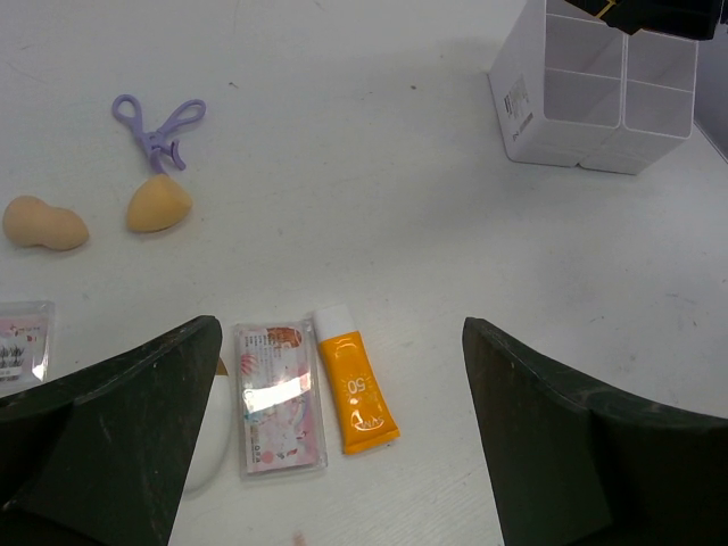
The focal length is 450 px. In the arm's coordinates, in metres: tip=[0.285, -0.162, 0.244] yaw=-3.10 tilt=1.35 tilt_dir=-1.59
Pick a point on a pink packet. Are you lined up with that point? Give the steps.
Pink packet: pixel (276, 397)
Where the gripper would land if lowered straight down: (282, 422)
Gap right in the picture ≈ -0.005 m
Gap up in the picture ≈ 0.018 m
Picture right, in the arm's axes = (cos(yaw), sin(yaw)) = (cos(-3.10), sin(-3.10)) = (-0.999, -0.042)
Picture up, in the arm's axes = (-sin(yaw), cos(yaw)) = (0.042, -0.999)
Move = gap right · picture right + gap up · picture up = -0.005 · (-0.999, -0.042) + 0.018 · (0.042, -0.999) = (0.006, -0.018) m
New position = tip + move = (0.285, -0.162) + (0.006, -0.018) = (0.291, -0.180) m
Distance to move = √(0.006² + (-0.018)²) = 0.019 m
Lined up (within 0.02 m)? 0.019 < 0.02, so yes
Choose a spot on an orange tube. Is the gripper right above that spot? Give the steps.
Orange tube: pixel (354, 393)
Where the gripper would land if lowered straight down: (282, 422)
Gap right in the picture ≈ 0.054 m
Gap up in the picture ≈ 0.024 m
Picture right, in the arm's axes = (cos(yaw), sin(yaw)) = (cos(-3.10), sin(-3.10)) = (-0.999, -0.042)
Picture up, in the arm's axes = (-sin(yaw), cos(yaw)) = (0.042, -0.999)
Move = gap right · picture right + gap up · picture up = 0.054 · (-0.999, -0.042) + 0.024 · (0.042, -0.999) = (-0.053, -0.026) m
New position = tip + move = (0.285, -0.162) + (-0.053, -0.026) = (0.232, -0.188) m
Distance to move = √((-0.053)² + (-0.026)²) = 0.059 m
Lined up (within 0.02 m)? 0.059 ≥ 0.02, so no
